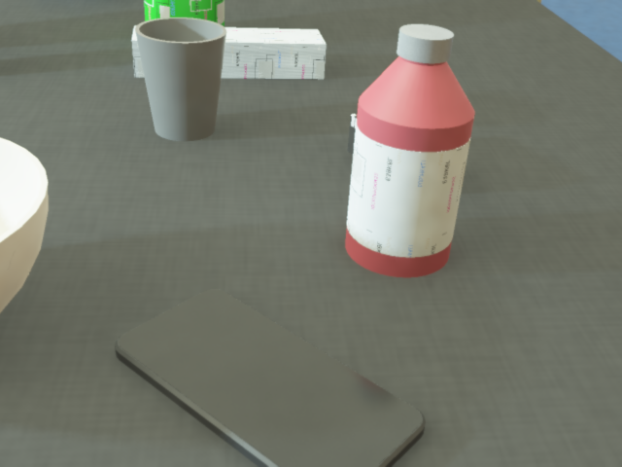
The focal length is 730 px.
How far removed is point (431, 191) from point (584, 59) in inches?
21.71

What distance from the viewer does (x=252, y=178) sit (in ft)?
1.797

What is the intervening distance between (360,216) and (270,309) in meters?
0.080

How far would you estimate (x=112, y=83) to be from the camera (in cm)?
70.1

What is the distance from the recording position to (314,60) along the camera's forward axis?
734mm

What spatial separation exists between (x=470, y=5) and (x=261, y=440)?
89.9 cm

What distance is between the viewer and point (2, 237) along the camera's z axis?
322 mm

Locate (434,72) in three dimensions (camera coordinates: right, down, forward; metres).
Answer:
(0.068, -0.089, 0.399)

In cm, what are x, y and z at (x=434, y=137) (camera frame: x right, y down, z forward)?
(6.8, -5.3, 39.8)

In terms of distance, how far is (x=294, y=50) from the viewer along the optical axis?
0.725 metres

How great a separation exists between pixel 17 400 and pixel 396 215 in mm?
220

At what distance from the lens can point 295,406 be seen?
1.102ft

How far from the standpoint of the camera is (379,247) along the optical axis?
0.439m

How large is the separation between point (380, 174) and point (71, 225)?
0.674 ft

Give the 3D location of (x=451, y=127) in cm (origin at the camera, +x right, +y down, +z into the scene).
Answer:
(7.7, -5.8, 39.9)

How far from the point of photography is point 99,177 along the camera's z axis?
535 mm

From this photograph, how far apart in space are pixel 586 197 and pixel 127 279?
0.345 m

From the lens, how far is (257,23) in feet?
2.980
